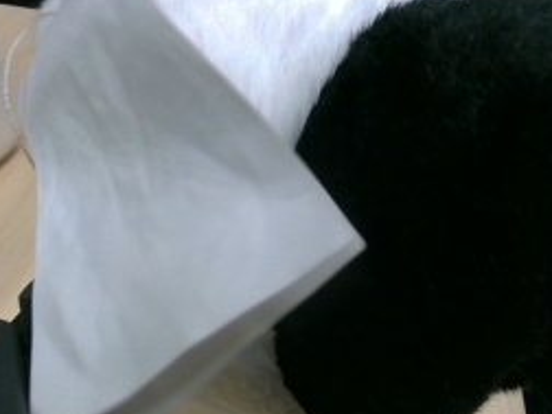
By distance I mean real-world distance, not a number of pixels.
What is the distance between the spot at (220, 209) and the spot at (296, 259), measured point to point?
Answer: approximately 14 mm
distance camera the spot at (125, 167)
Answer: approximately 77 mm
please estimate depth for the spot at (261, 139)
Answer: approximately 70 mm
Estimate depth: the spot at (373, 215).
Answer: approximately 74 mm
